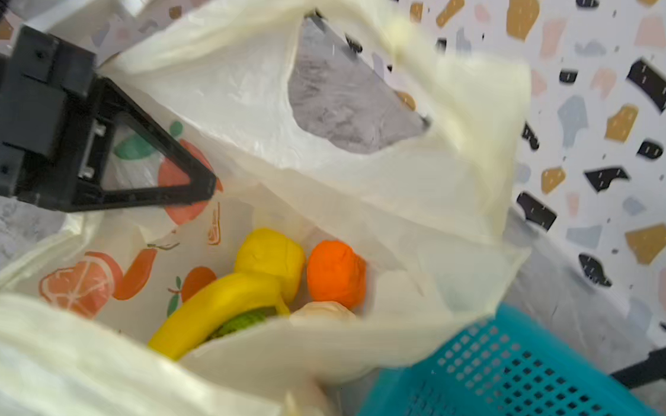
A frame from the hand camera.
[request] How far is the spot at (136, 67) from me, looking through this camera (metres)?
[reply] 0.190 m
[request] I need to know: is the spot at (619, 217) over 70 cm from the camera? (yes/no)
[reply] no
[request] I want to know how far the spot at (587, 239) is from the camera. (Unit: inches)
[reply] 20.8 in
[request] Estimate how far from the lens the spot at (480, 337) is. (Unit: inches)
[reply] 13.8 in
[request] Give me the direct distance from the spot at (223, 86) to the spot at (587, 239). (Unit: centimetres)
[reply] 51.5 cm
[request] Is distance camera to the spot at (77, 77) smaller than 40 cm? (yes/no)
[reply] yes
